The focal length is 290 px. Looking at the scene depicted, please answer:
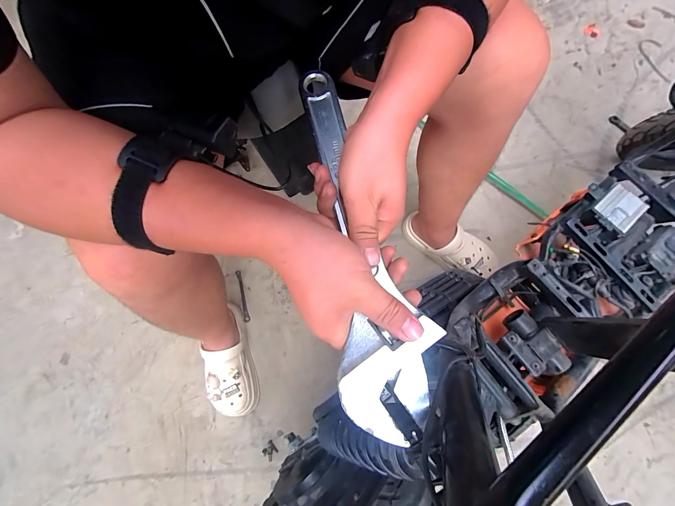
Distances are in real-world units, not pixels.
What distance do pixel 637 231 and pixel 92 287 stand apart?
128.4cm

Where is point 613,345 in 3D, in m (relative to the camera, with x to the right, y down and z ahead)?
(0.397, 0.133, 0.414)

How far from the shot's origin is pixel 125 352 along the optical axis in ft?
2.455

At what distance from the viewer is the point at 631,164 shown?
1.784ft

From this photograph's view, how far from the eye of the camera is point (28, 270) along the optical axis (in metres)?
0.793

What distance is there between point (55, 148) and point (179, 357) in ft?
2.193

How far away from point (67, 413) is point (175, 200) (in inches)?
33.85

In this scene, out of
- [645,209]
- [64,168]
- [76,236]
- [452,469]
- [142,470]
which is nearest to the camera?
[452,469]

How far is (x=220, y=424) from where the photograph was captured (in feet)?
2.321

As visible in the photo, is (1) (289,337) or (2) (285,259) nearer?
(2) (285,259)

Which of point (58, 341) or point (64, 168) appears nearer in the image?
point (64, 168)

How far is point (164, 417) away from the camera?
0.708 meters

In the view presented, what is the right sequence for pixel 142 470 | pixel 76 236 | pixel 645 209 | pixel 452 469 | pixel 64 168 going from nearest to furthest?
1. pixel 452 469
2. pixel 64 168
3. pixel 76 236
4. pixel 645 209
5. pixel 142 470

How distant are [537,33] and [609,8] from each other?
3.353 ft

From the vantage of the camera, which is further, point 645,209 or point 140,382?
point 140,382

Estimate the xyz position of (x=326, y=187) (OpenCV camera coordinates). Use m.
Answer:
(-0.010, -0.059, 0.261)

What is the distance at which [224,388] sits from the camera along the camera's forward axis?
66.4cm

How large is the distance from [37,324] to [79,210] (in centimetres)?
84.1

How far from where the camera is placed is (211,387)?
0.663 m

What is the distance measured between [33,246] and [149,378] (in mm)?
509

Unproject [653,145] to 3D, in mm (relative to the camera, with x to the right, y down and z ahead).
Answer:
(600, -204, 548)

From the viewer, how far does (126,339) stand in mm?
758

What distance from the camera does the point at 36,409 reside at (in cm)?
71.1
